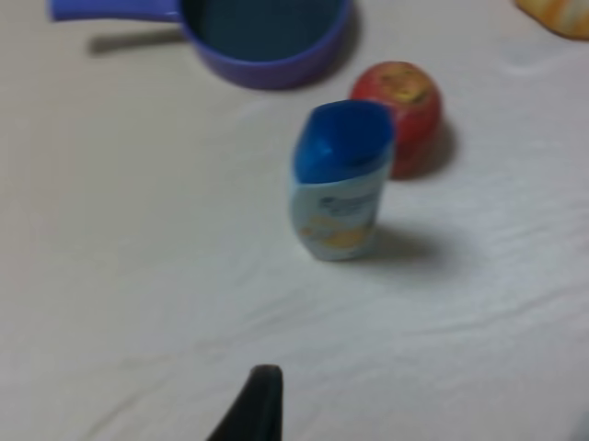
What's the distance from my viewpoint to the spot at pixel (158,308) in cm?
40 cm
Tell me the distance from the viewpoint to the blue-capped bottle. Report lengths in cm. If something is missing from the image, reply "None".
27 cm
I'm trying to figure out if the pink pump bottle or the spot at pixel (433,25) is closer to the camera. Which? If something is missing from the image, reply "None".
None
